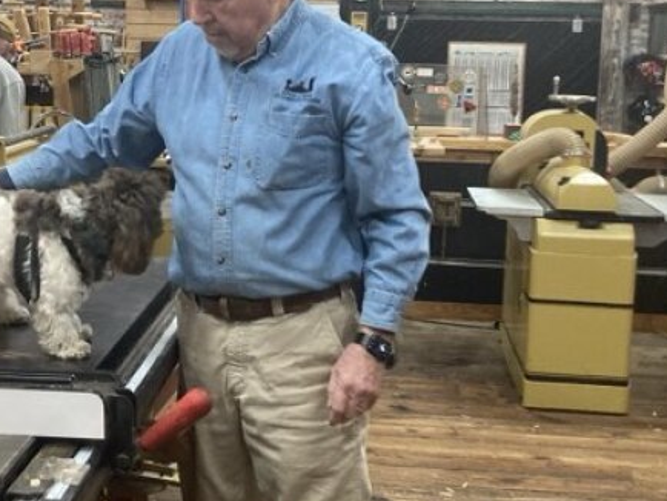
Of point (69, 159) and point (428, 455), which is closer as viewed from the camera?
point (69, 159)

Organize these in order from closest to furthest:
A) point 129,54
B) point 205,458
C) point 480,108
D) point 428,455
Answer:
1. point 205,458
2. point 428,455
3. point 129,54
4. point 480,108

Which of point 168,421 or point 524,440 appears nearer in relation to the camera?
point 168,421

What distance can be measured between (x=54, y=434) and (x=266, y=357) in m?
0.45

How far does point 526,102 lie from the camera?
9.11 meters

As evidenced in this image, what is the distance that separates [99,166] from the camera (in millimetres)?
2123

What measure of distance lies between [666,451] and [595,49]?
5963 mm

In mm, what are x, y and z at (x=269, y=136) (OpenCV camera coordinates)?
(-116, -207, 1847)

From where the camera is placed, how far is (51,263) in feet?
5.98

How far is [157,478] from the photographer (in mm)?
1885

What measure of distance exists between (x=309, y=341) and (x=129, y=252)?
0.37m

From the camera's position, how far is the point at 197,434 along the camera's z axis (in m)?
2.06

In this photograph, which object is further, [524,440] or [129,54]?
[129,54]

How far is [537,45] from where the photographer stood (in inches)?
364

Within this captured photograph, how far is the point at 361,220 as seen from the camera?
1.94 meters

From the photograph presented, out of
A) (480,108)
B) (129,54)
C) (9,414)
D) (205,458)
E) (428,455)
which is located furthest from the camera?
(480,108)

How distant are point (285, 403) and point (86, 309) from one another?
0.53m

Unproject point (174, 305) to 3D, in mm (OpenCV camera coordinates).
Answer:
(-372, 127, 2392)

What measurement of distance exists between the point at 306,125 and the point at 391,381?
3088 millimetres

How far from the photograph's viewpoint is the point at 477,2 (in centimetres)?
938

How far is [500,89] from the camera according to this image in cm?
902

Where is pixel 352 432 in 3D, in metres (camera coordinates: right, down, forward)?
(0.03, 0.34, 1.99)

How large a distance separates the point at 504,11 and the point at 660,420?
18.5 ft
